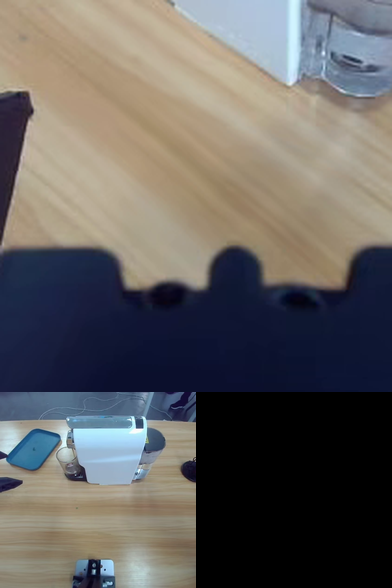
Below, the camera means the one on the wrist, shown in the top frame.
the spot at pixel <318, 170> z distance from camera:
39.5 cm
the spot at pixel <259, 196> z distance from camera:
39.6 cm
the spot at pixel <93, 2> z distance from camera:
46.2 cm
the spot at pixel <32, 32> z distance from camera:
46.2 cm
